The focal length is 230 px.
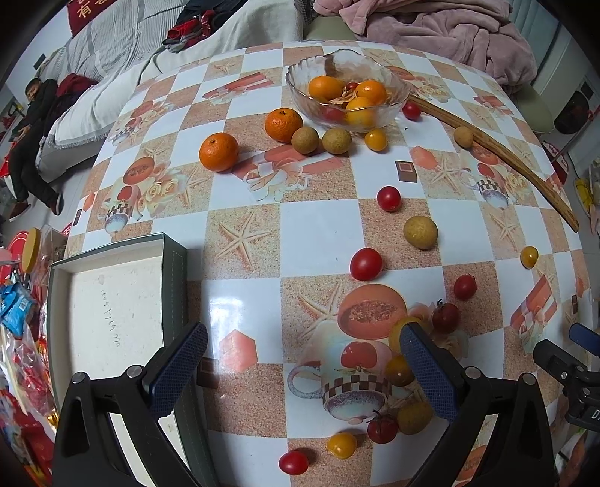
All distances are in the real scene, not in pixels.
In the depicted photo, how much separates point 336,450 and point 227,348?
0.361ft

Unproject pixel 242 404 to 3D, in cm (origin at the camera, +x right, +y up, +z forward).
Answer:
(-4.5, -11.2, 14.4)

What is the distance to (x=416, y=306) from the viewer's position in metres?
0.159

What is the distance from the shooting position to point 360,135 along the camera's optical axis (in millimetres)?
210

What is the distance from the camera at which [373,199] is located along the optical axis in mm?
187

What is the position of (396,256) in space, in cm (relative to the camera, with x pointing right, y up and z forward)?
(7.4, 0.0, 17.1)

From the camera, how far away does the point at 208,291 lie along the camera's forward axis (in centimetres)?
17.2

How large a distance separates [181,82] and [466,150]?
445mm

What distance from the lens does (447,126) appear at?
0.700ft

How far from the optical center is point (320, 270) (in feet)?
0.563

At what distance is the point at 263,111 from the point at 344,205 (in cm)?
15.7

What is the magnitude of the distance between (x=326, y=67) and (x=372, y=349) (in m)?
0.306

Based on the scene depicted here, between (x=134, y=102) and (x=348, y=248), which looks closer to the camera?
(x=348, y=248)

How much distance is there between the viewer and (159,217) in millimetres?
196

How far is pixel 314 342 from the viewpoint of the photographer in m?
0.156

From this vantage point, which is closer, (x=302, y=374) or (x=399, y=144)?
(x=302, y=374)

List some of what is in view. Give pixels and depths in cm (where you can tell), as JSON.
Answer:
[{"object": "open green box", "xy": [113, 300], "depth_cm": 16.9}, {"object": "patterned tablecloth", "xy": [319, 232], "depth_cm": 18.0}, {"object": "glass bowl", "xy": [300, 81]}, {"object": "larger yellowish longan", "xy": [420, 232], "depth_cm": 15.5}]

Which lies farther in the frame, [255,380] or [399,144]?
[399,144]
